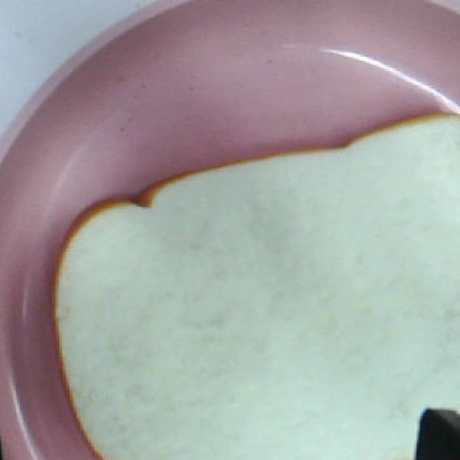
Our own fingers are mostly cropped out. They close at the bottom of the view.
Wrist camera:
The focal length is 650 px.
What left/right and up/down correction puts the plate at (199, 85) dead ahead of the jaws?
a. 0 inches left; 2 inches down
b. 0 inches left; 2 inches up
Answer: b. 0 inches left; 2 inches up
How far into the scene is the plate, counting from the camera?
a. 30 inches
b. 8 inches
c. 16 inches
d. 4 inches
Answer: b. 8 inches
